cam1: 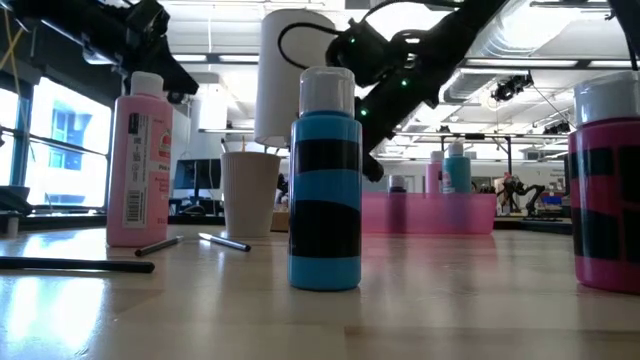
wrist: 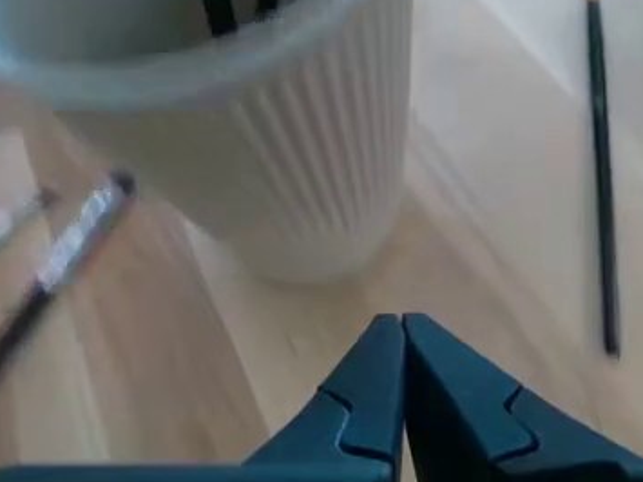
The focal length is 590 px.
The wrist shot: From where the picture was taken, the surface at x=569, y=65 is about 0.196 m away.
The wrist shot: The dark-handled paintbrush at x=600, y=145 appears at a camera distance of 0.179 m.
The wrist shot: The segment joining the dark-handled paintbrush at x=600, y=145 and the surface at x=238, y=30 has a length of 0.116 m.
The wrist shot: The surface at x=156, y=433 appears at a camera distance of 0.172 m.
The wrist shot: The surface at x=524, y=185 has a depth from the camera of 0.181 m.
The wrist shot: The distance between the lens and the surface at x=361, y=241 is 0.162 m.
